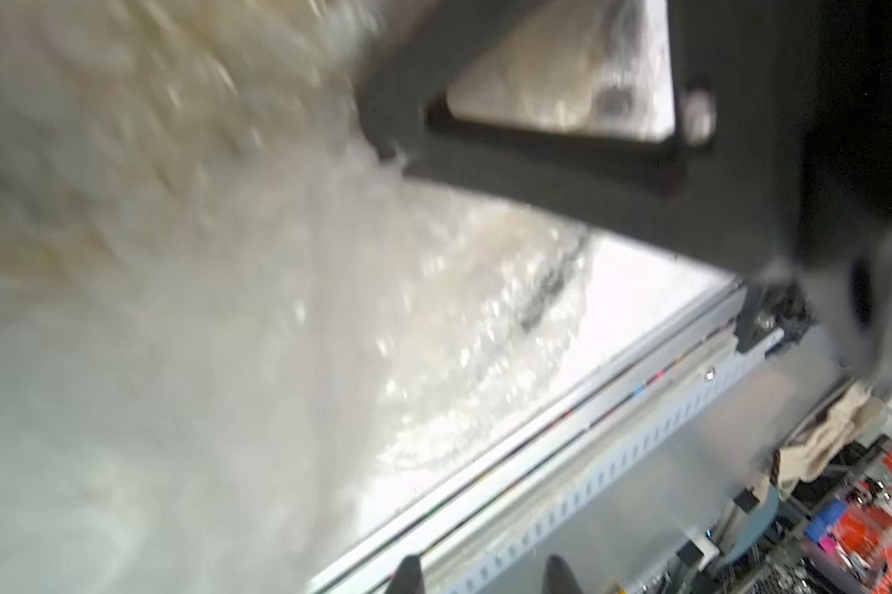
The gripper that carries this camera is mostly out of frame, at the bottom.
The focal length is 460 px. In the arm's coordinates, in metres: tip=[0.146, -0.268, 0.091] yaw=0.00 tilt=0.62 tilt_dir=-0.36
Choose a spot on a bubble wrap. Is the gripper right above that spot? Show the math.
Bubble wrap: at (173, 322)
Spot straight below the gripper: (362, 366)
Gap right in the image ≈ -0.039 m
Gap up in the image ≈ 0.033 m
Image right, in the arm's axes = (cos(yaw), sin(yaw)) = (cos(0.00), sin(0.00)) = (1.000, 0.000)
Image up, in the arm's axes = (-sin(yaw), cos(yaw)) = (0.000, 1.000)
Move = gap right * image right + gap up * image up = -0.039 * (1.000, 0.000) + 0.033 * (0.000, 1.000) = (-0.039, 0.033) m
Target = tip + move = (0.146, -0.268) + (-0.039, 0.033) = (0.107, -0.235) m
Distance to move = sqrt((-0.039)^2 + 0.033^2) = 0.051 m
Lined up (within 0.02 m)? 0.051 >= 0.02, so no
